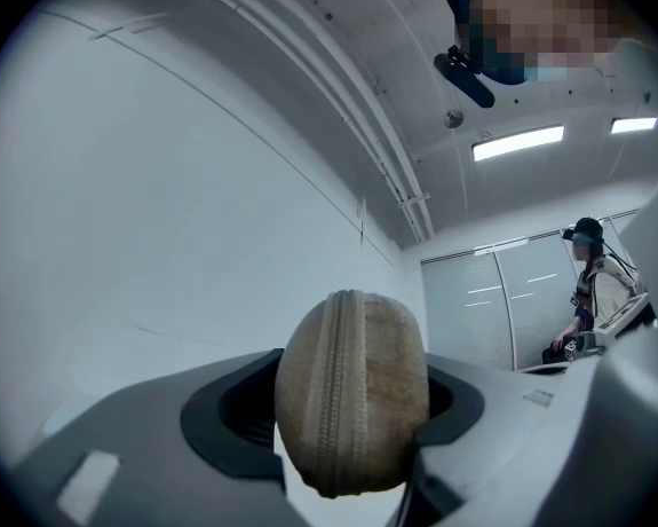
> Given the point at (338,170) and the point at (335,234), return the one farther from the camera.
point at (338,170)
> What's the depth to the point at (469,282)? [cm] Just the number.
185
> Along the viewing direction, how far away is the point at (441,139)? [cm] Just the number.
171
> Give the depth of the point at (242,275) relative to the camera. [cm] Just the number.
65
